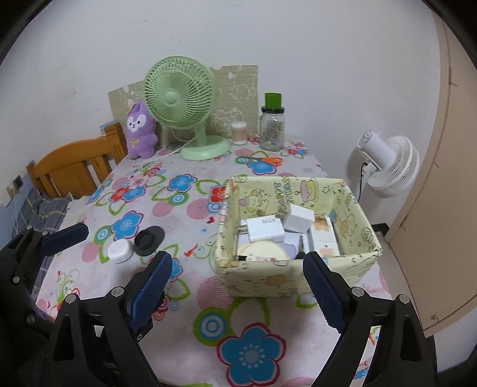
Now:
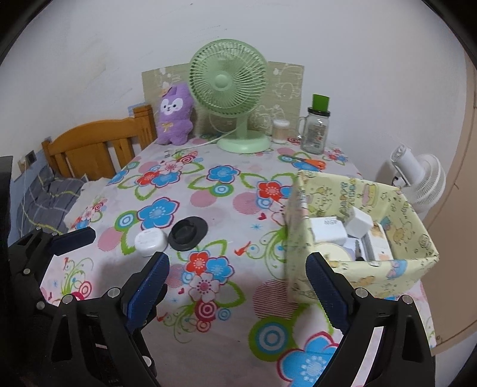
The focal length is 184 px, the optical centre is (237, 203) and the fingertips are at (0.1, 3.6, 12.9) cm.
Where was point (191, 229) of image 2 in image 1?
[150, 237]
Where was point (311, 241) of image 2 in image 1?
[224, 244]
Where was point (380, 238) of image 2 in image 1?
[325, 232]
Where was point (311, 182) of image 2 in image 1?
[243, 187]
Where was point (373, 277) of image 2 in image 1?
[282, 275]
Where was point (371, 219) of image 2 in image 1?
[312, 214]
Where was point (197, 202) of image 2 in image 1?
[157, 212]
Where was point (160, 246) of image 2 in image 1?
[127, 254]
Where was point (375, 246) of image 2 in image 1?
[318, 240]
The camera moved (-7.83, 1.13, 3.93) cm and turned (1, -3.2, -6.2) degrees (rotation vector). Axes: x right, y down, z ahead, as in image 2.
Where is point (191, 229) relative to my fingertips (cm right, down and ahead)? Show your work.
In image 1: (150, 237)
Lens distortion: too large to triangulate
Depth by eye ≈ 28.6 cm
Right of the camera ≈ -7.3 cm
Down from the camera ≈ 4.1 cm
From the fingertips = (right, down, depth) - fingertips = (-7.3, 4.1, 28.6) - (0.1, 3.6, 12.9) = (-7.4, 0.5, 15.7) cm
Between the fingers? no
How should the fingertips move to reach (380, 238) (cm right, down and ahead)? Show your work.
In image 1: (325, 232)
Lens distortion: too large to triangulate
Depth by eye ≈ 22.9 cm
Right of the camera ≈ 23.5 cm
Down from the camera ≈ 5.7 cm
From the fingertips = (right, down, depth) - fingertips = (23.5, 5.7, 22.9) - (0.1, 3.6, 12.9) = (23.4, 2.1, 10.0) cm
Between the fingers? no
